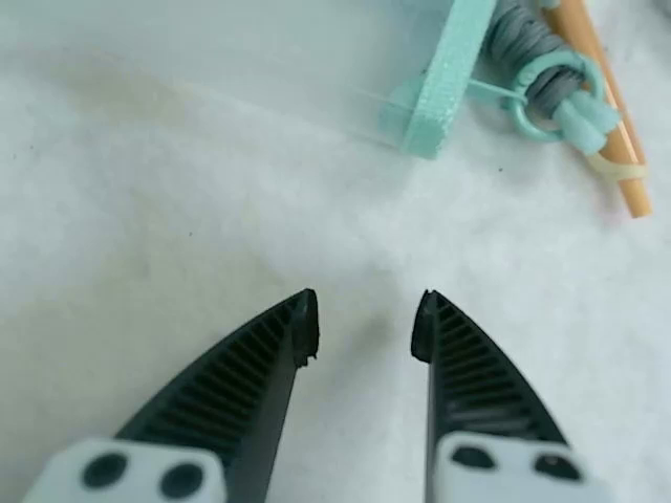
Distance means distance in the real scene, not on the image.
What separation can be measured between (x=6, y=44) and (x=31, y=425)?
121 millimetres

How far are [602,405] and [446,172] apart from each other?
0.270 feet

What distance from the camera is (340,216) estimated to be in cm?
14.6

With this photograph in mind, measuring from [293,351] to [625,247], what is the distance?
0.104m

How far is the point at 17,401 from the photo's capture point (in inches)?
5.57

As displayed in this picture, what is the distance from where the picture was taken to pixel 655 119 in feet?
0.475

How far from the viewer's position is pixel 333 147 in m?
0.148

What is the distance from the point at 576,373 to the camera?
13.9cm

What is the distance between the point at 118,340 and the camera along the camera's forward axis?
144 mm

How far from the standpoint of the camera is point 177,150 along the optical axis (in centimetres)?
14.9

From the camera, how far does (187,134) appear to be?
14.9 cm

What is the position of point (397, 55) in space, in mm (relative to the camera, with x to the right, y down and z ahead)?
(17, -62, 149)

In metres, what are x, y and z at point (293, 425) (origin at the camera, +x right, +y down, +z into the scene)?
(-0.016, 0.052, 0.142)

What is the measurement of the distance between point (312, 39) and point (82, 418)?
0.136 m

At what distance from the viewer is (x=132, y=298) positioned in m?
0.145

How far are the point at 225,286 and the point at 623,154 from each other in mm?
122

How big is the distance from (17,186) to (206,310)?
0.070 metres

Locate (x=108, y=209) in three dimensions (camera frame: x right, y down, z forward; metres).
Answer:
(-0.074, -0.013, 0.147)
